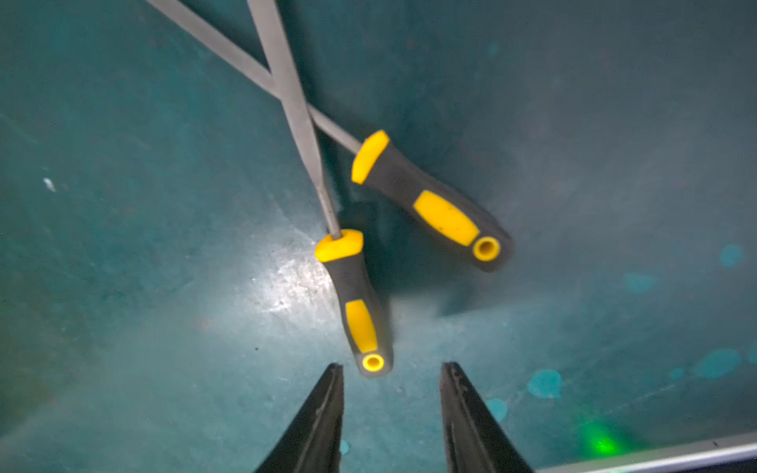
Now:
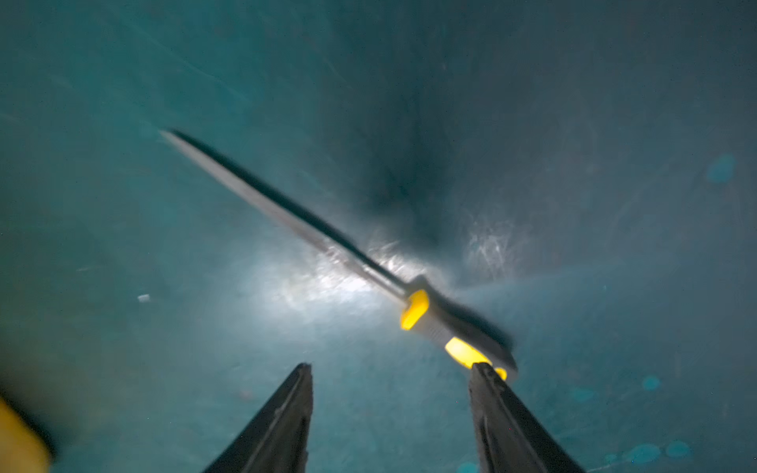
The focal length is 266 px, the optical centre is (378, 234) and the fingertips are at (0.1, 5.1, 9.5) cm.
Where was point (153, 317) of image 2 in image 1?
[65, 211]
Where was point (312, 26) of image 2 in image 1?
out of view
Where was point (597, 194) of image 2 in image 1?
out of view
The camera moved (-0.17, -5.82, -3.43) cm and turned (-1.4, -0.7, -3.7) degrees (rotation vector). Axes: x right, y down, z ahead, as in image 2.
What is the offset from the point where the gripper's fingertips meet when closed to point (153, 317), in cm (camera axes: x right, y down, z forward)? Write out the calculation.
In image 1: (65, 211)
Lens distortion: small
Corrected for the turn = (65, 211) rotated by (1.4, 0.7, 3.7) degrees = (74, 185)
Disparity in y = 185 − 317 = -132 px
Pixels from centre = 185 − 234 = -49 px
Depth = (focal length × move down − pixels from centre × move ahead) ÷ disparity = (266 × (-5.82) − (-49) × (-3.43)) ÷ (-132) = (-1548.12 − 168.07) ÷ (-132) = -1716.19 ÷ (-132) = 13.0 cm
Right of the camera ≈ -11.0 cm
Down from the camera ≈ 3.8 cm
Offset = (right, down, depth) − fingertips = (-11.0, 3.8, 13.0) − (0.1, 5.1, 9.5) = (-11.1, -1.3, 3.5) cm
If I closed now, would that point be between the fingertips? no
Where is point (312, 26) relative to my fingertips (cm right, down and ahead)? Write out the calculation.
In image 1: out of view, so can't triangulate
Depth by eye ≈ 9.1 cm
Right of the camera ≈ -2.3 cm
Down from the camera ≈ -6.7 cm
Offset = (right, down, depth) − fingertips = (-2.3, -6.7, 9.1) − (0.1, 5.1, 9.5) = (-2.4, -11.8, -0.4) cm
If I closed now, would that point be between the fingertips? no
